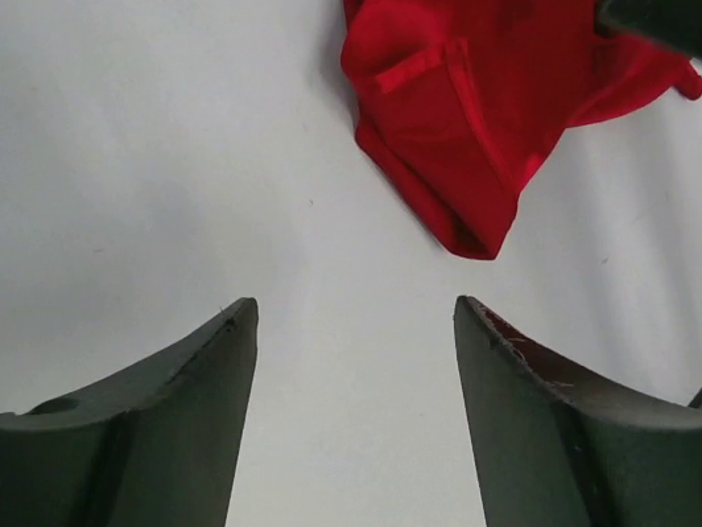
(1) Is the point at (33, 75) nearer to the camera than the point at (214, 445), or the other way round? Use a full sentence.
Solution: In this photo, of the point at (214, 445) and the point at (33, 75), the one closer to the camera is the point at (214, 445).
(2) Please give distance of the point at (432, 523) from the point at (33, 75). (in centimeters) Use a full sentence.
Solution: The real-world distance between the point at (432, 523) and the point at (33, 75) is approximately 27.3 cm.
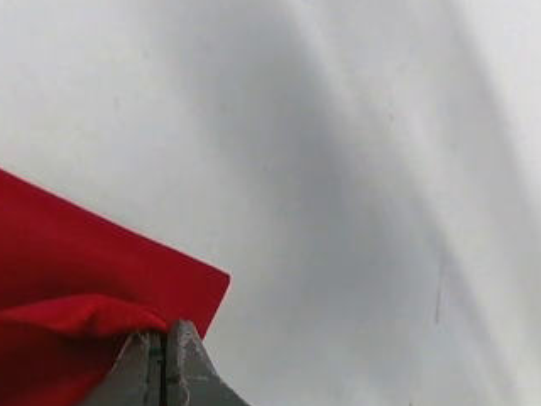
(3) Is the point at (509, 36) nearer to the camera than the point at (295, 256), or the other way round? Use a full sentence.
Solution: In this photo, of the point at (295, 256) and the point at (509, 36), the one closer to the camera is the point at (295, 256).
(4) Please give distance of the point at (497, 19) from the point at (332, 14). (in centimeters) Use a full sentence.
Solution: The real-world distance between the point at (497, 19) and the point at (332, 14) is approximately 12.8 cm.
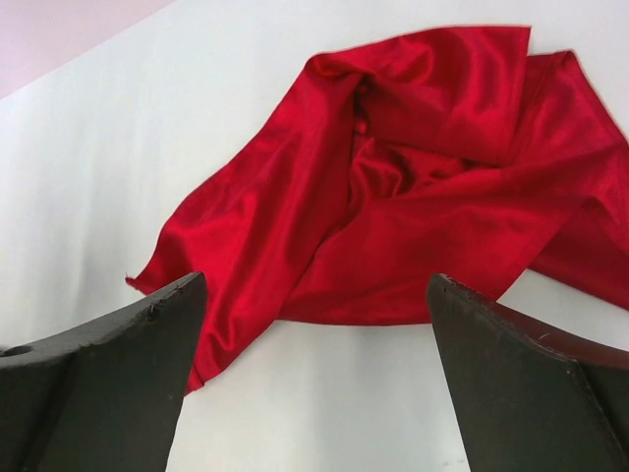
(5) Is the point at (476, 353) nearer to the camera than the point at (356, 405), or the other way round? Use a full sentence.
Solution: In this photo, of the point at (356, 405) and the point at (476, 353), the one closer to the camera is the point at (476, 353).
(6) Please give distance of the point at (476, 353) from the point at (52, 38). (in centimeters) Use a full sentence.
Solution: The real-world distance between the point at (476, 353) and the point at (52, 38) is approximately 65.7 cm.
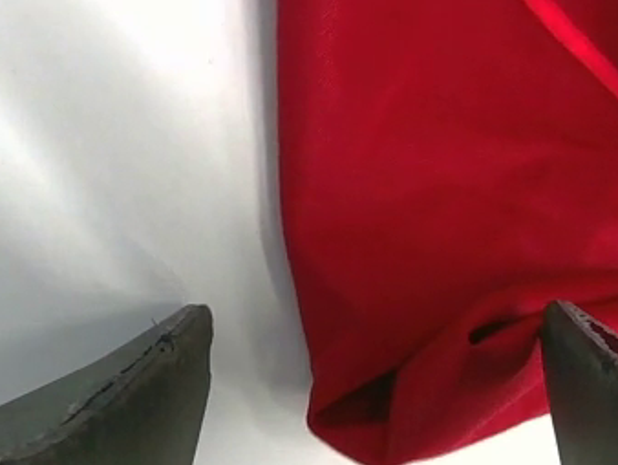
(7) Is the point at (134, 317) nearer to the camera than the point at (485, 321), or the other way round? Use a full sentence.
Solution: In this photo, of the point at (485, 321) and the point at (134, 317), the one closer to the camera is the point at (134, 317).
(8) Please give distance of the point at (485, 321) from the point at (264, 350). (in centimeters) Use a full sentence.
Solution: The real-world distance between the point at (485, 321) and the point at (264, 350) is approximately 6.1 cm.
